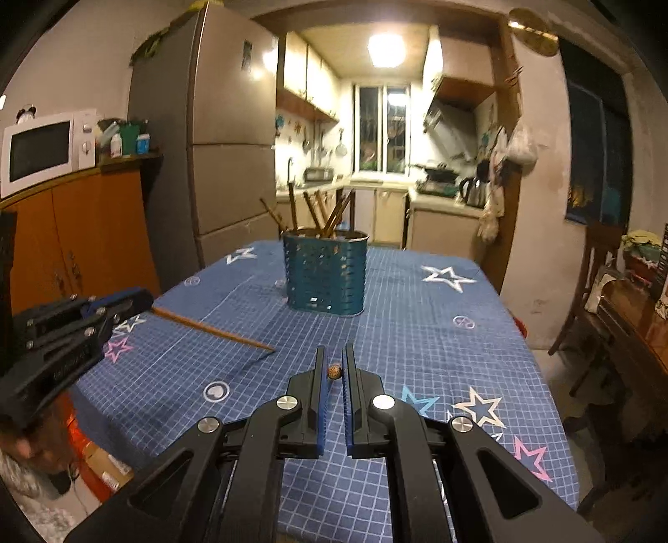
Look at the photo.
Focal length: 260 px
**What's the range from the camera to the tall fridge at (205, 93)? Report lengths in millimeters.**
Approximately 681 millimeters.

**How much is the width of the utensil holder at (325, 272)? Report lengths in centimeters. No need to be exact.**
Approximately 14 centimeters.

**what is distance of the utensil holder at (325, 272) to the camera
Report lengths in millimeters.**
Approximately 438 millimeters.

